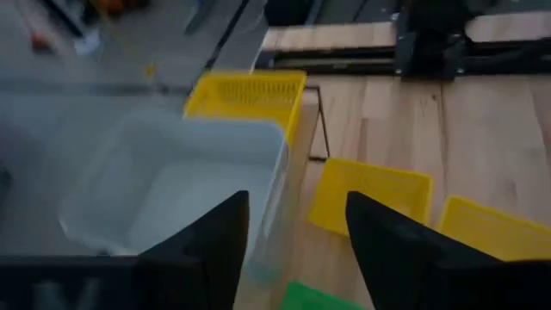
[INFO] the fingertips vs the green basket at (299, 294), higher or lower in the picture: higher
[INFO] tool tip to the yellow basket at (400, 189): 37 centimeters
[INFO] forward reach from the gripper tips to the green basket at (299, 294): 18 centimeters
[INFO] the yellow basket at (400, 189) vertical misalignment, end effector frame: 14 centimeters down
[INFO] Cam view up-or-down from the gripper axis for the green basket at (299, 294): down
